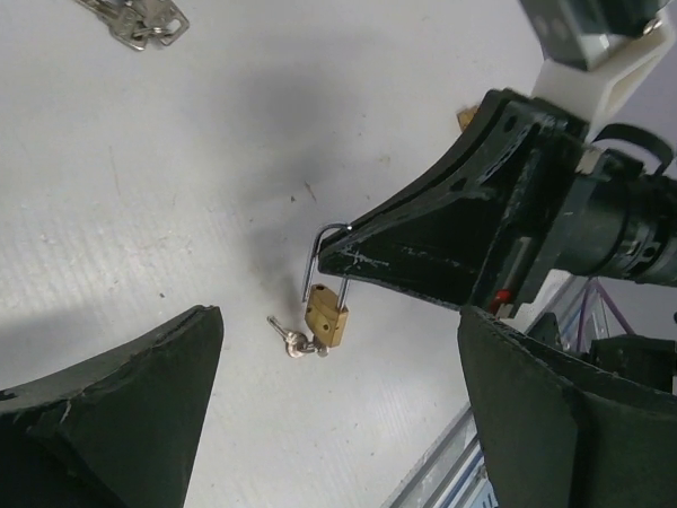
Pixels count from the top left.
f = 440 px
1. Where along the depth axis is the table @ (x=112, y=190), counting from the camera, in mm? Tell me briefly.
I'd estimate 209 mm.
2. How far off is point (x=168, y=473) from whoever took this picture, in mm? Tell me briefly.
That's 106 mm.
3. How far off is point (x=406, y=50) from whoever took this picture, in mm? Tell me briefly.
The depth is 385 mm.
